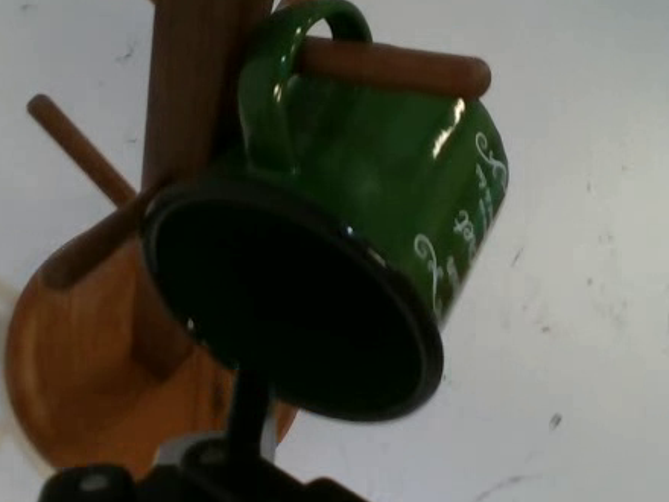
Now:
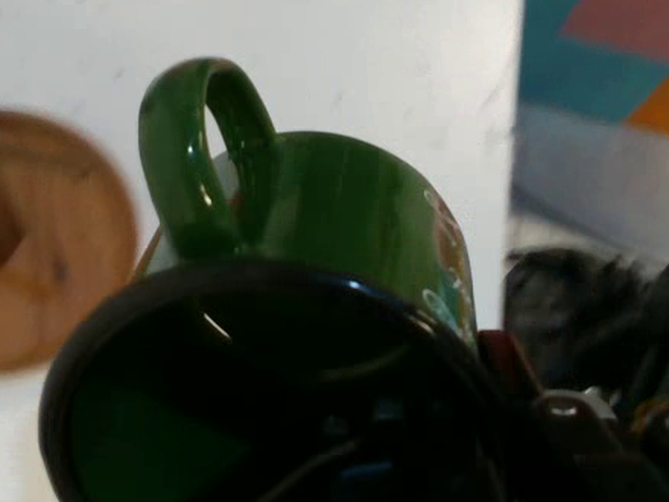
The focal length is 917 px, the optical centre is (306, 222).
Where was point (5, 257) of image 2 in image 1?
[167, 376]
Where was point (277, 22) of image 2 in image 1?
hidden
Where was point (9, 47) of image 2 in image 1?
hidden
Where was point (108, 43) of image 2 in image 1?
hidden
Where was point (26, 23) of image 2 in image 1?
hidden
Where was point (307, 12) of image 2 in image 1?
hidden
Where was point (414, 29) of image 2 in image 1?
[598, 197]
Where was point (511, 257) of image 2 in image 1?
hidden
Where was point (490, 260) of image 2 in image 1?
out of view
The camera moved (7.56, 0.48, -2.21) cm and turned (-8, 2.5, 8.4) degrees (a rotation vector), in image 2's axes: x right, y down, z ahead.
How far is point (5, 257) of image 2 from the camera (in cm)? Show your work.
Same point in image 1: (167, 376)
Lens distortion: small
Without the rotation = (167, 376) rotated by (8, -2.5, -8.4) degrees = (143, 269)
Parallax in x = 143 - 5 = 138 px
Pixels from centre = 143 - 306 = -163 px
Depth = (focal length × move right - pixels from centre × move ahead) / parallax = (917 × 7.56 - (-163) × (-2.21)) / 138 = (6932.52 - 360.23) / 138 = 6572.29 / 138 = 47.6 cm
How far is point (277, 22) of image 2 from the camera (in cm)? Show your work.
Same point in image 1: hidden, so can't triangulate
Depth ≈ 57.3 cm
